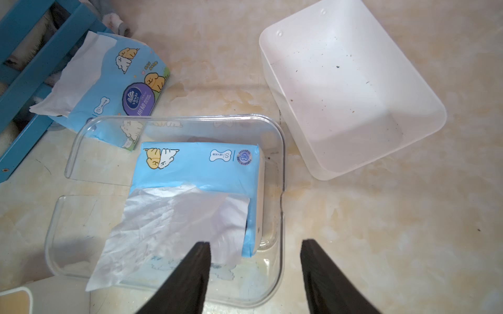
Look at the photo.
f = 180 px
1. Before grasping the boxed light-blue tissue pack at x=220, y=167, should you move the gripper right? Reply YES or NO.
NO
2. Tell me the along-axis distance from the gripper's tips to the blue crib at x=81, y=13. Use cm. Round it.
I'd say 26 centimeters.
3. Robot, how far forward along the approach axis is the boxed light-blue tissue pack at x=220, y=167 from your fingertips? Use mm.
88 millimeters ahead.
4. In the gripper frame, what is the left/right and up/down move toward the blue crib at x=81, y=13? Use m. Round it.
You'd move 0.26 meters left and 0.15 meters up.
